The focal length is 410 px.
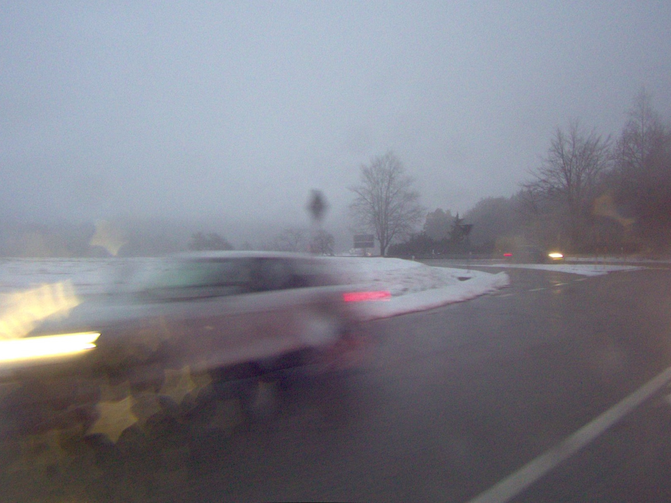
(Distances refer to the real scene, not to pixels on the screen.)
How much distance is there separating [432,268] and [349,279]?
1804 cm

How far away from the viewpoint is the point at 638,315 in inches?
382

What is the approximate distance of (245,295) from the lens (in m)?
4.21

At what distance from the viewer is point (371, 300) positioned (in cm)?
531

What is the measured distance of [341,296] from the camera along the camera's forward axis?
5.02 m

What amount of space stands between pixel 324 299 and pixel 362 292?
0.63 meters

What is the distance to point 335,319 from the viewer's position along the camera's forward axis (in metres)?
4.92

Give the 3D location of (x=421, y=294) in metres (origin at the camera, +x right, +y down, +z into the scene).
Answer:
(2.64, 1.29, 12.96)

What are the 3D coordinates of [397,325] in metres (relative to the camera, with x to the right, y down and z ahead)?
(0.84, 0.96, 5.65)

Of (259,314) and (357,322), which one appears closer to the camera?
(259,314)

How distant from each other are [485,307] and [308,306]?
7.72 meters

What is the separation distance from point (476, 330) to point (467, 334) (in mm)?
470

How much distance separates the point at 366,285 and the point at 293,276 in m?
1.04

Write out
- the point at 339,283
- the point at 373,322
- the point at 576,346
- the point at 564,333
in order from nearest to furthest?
the point at 339,283 < the point at 373,322 < the point at 576,346 < the point at 564,333

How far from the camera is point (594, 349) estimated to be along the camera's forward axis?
6.52m

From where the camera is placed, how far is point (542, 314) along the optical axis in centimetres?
998

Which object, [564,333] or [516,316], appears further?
[516,316]

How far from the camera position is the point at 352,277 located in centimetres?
529

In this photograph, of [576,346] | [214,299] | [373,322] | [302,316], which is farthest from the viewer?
[576,346]

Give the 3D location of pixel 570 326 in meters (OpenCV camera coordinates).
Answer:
(4.64, 1.43, 8.43)

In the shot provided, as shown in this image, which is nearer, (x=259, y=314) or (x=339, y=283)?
(x=259, y=314)

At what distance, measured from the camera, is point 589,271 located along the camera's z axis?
23.3m

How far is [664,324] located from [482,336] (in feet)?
13.5
